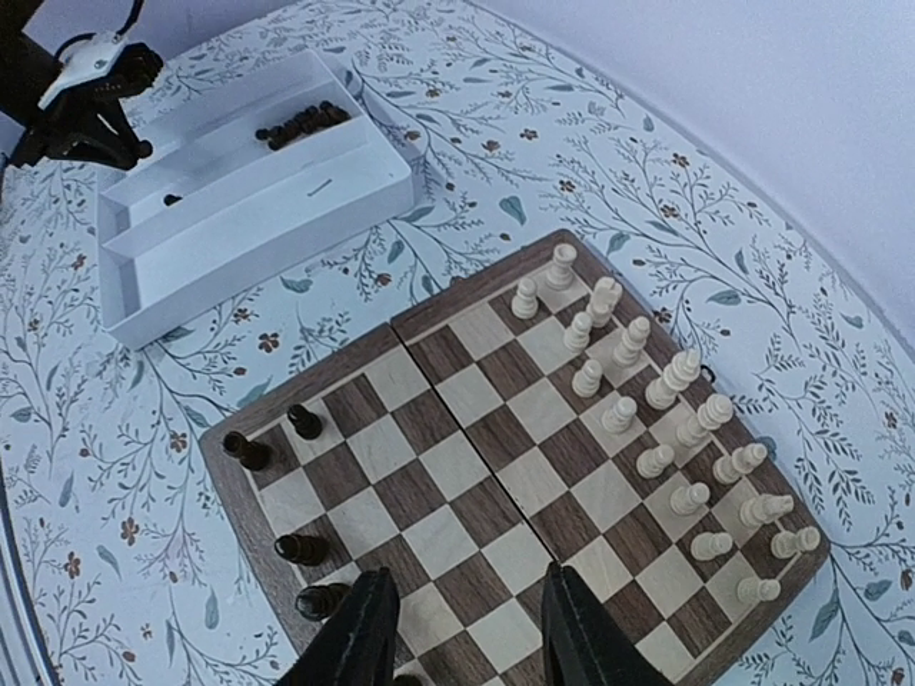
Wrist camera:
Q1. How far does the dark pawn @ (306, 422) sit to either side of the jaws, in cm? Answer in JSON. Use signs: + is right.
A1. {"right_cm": -8.4}

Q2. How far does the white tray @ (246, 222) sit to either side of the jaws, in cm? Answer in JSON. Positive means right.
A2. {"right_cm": -18.0}

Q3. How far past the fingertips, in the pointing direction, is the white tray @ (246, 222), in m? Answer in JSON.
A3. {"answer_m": 0.323}

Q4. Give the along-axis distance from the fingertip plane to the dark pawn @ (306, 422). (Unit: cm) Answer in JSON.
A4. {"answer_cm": 14.9}

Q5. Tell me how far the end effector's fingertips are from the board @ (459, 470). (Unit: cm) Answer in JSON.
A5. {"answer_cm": 16.4}

